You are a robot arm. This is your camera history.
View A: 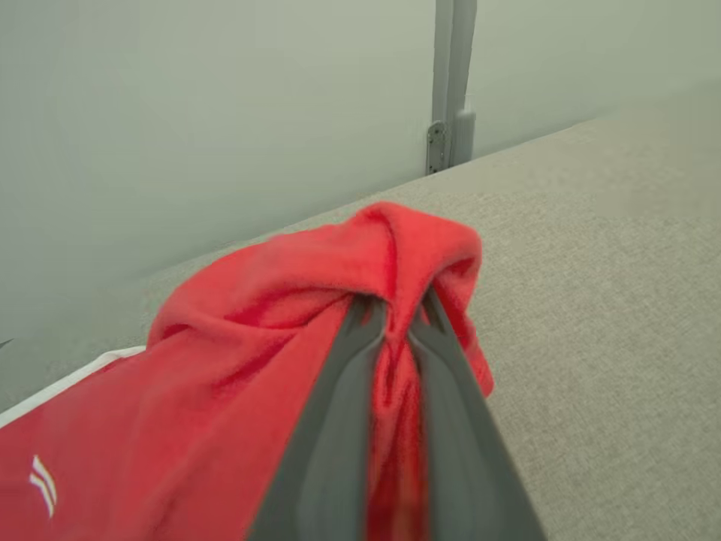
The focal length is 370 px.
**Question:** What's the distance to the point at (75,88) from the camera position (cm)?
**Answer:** Roughly 42.6 cm.

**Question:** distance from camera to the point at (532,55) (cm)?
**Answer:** Roughly 61.6 cm from the viewpoint.

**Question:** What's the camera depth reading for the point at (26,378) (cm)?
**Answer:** 30.5 cm, roughly.

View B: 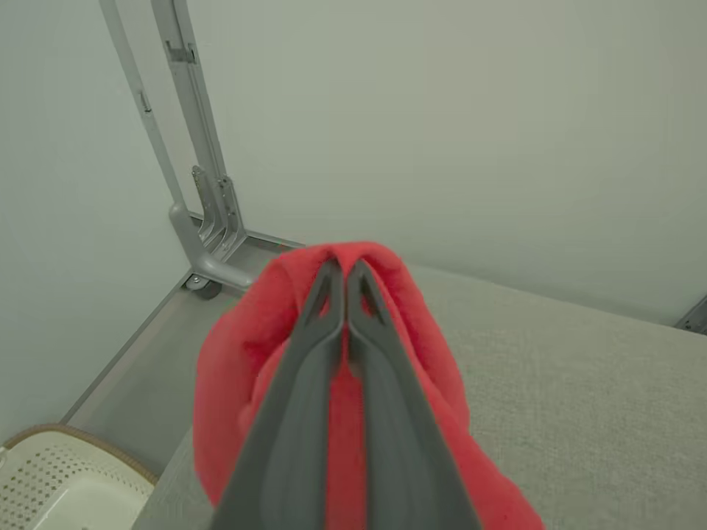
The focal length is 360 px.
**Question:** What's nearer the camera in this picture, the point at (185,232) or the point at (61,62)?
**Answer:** That's the point at (61,62).

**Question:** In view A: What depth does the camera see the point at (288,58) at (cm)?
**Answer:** It's 48.5 cm away.

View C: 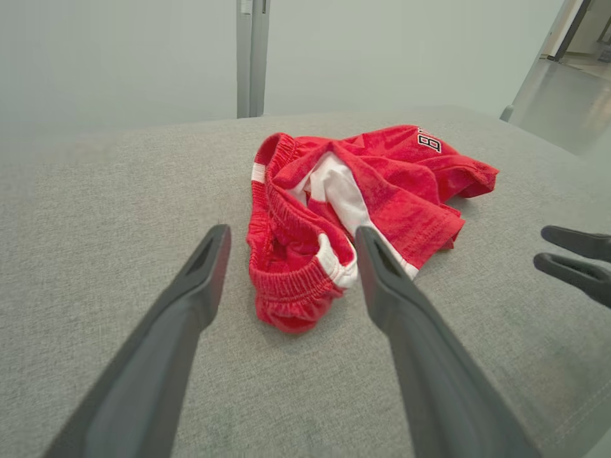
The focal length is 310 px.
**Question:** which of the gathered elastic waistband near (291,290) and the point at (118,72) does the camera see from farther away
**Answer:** The farther one is the point at (118,72).

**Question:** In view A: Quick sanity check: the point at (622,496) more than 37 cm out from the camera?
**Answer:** no

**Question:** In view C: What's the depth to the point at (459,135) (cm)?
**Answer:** It's 50.9 cm away.

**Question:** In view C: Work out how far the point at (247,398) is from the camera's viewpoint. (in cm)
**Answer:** About 17.7 cm.

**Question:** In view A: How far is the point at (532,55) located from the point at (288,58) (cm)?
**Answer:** I'd say 43.3 cm.

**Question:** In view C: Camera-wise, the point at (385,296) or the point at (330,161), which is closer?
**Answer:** The point at (385,296) is nearer.

